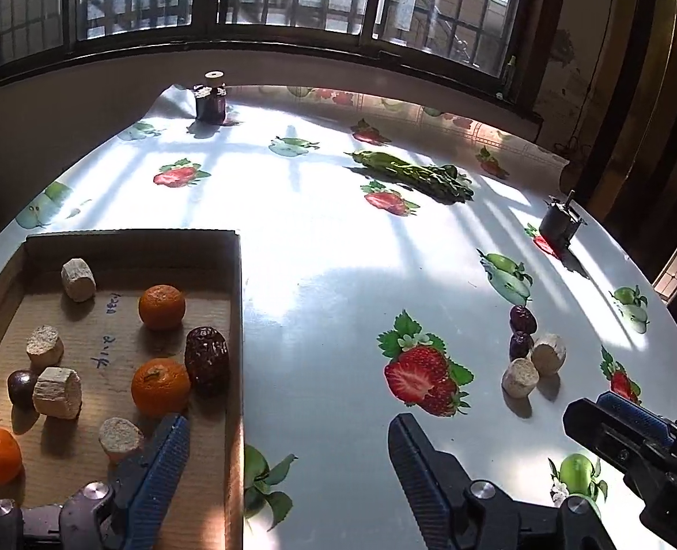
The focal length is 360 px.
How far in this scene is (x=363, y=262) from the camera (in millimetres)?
333

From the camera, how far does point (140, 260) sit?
26.1 centimetres

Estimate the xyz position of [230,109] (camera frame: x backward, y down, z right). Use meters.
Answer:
(-0.641, -0.342, -0.204)

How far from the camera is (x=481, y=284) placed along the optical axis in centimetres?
35.1

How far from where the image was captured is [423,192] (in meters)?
0.493

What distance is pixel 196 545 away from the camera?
12.8 centimetres

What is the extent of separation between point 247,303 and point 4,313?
209 millimetres

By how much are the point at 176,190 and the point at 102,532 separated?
1.287ft

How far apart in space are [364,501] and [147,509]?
0.468ft

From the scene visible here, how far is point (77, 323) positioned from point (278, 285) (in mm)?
165

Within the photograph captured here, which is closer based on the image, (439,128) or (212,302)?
(212,302)

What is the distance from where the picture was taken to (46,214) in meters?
0.290

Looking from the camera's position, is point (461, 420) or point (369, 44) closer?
point (461, 420)

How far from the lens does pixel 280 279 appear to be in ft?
0.965

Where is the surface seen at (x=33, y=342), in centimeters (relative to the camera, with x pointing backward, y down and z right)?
(-17.0, 3.9, -20.4)

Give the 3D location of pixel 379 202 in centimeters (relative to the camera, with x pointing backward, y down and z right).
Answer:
(-43.6, -9.1, 5.2)

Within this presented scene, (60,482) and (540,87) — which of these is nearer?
(60,482)

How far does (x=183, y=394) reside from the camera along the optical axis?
0.173 metres

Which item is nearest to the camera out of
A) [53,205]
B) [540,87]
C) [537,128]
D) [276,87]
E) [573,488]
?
[573,488]

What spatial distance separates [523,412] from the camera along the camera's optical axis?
9.45 inches

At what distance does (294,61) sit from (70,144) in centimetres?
102.0

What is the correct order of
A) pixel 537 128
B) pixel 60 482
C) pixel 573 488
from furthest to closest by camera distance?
pixel 537 128 > pixel 573 488 > pixel 60 482

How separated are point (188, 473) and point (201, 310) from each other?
4.87 inches
